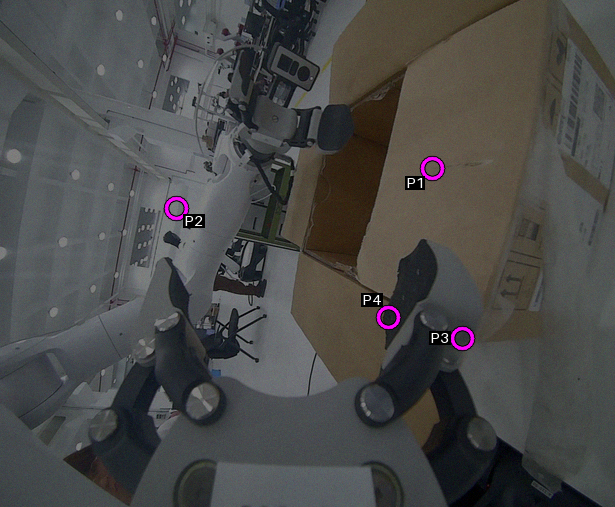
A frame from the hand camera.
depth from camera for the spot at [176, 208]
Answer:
5677 millimetres
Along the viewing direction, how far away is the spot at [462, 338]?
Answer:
73 millimetres
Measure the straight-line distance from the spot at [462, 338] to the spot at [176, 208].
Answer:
6487 millimetres
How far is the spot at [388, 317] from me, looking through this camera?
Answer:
90 millimetres
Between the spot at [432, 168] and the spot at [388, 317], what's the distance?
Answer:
148 millimetres
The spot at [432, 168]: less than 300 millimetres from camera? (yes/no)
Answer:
yes
